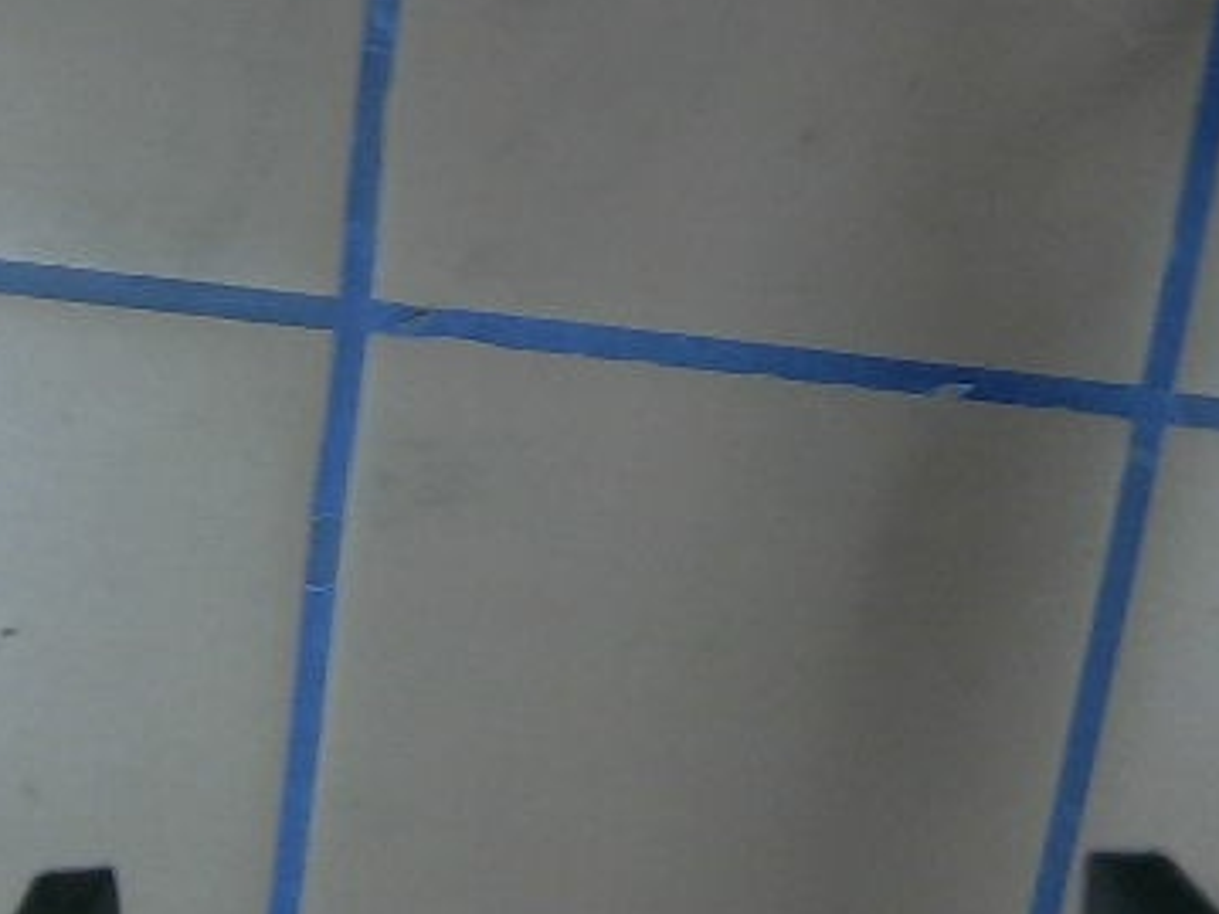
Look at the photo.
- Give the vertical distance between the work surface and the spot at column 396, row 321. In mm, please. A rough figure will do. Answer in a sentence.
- It's 0 mm up.
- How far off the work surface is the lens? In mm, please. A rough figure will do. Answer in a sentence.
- It's 457 mm up.
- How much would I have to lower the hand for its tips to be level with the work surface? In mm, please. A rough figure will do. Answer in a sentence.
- The drop is 311 mm.
